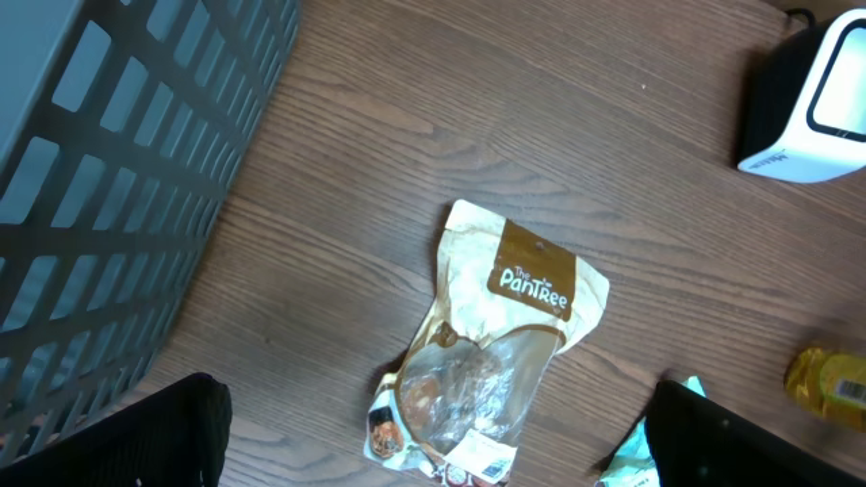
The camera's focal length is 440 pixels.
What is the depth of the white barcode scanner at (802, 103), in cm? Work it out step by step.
Physical size ≈ 13.0 cm
Edges: (802, 31), (802, 181)
Size in pixels = 181 - 31 = 150 px
Distance from the camera = focal length * physical size / size in pixels = 440 * 13.0 / 150 = 38.1 cm
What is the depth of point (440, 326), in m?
0.36
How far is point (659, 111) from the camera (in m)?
0.41
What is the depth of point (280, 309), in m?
0.36
